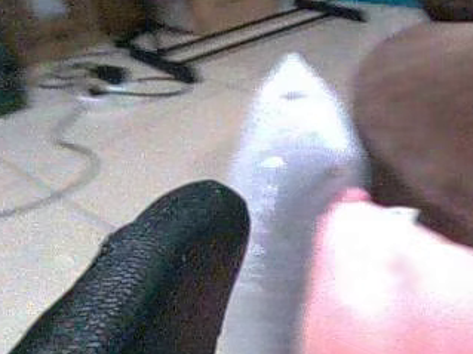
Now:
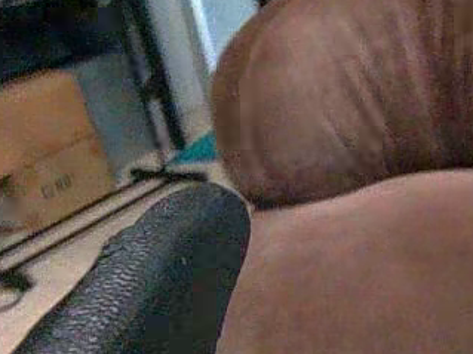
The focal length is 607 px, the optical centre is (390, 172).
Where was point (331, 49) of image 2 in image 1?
out of view
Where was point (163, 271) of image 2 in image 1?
on the gripper
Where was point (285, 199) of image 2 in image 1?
[468, 13]
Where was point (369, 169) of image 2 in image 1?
out of view
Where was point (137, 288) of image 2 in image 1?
on the gripper
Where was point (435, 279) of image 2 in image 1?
out of view
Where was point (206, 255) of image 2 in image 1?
on the gripper
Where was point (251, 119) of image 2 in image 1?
out of view
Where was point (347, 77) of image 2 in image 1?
out of view
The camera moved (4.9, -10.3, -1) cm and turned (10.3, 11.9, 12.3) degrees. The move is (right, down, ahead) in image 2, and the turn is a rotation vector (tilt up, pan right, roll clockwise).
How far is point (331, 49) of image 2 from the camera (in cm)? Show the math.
In image 1: out of view, so can't triangulate
Depth by eye: about 86.5 cm
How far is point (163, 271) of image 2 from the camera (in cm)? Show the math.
In image 1: it moves with the camera, so can't triangulate
Depth by eye: about 7.0 cm
